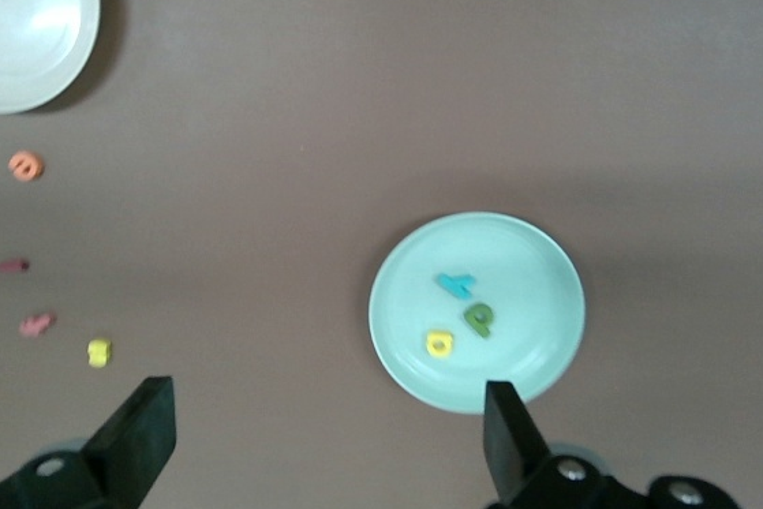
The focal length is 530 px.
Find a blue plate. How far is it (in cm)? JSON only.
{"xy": [477, 300], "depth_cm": 50.8}
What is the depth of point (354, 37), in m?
0.469
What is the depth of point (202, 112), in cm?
48.9
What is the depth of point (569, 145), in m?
0.479
